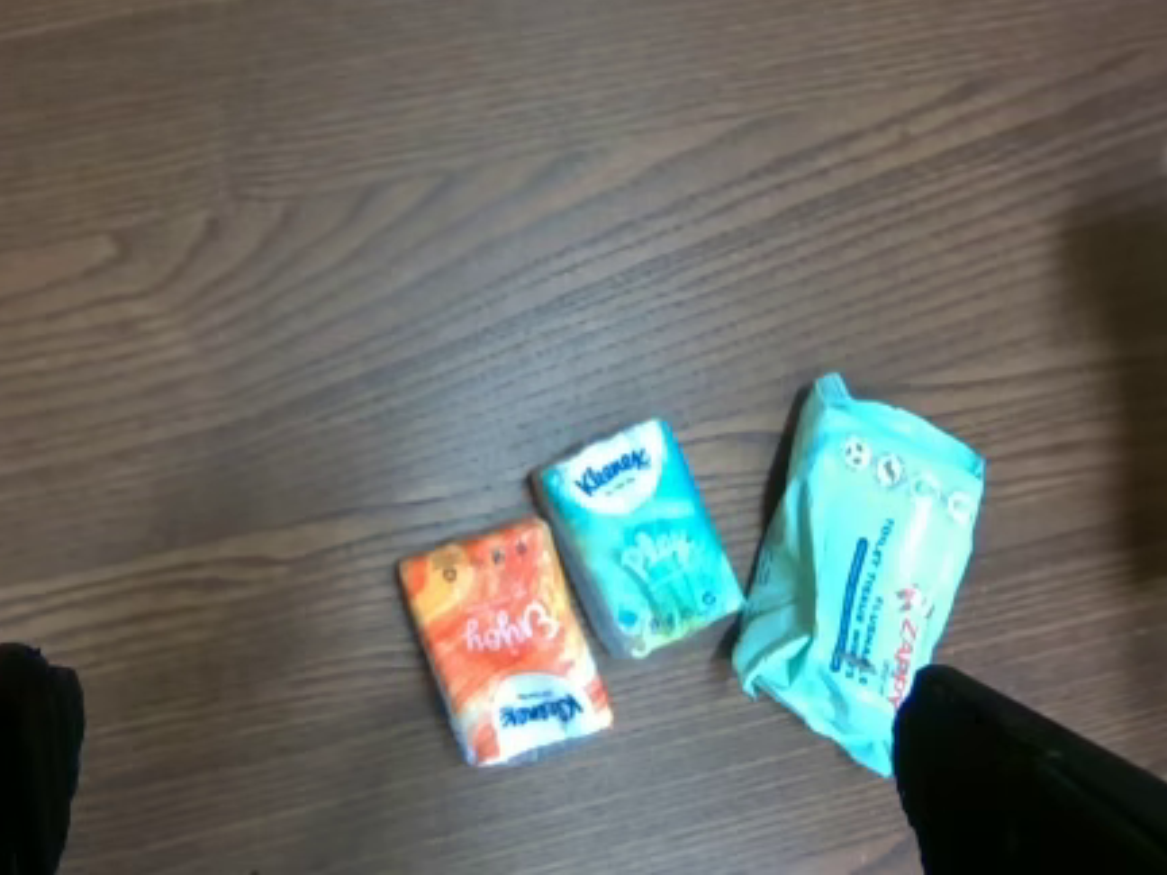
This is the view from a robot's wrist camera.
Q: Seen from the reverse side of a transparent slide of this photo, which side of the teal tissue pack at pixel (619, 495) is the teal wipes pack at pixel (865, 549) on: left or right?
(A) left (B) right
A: A
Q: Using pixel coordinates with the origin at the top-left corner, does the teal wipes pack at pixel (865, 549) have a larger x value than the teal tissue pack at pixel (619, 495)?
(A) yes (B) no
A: A
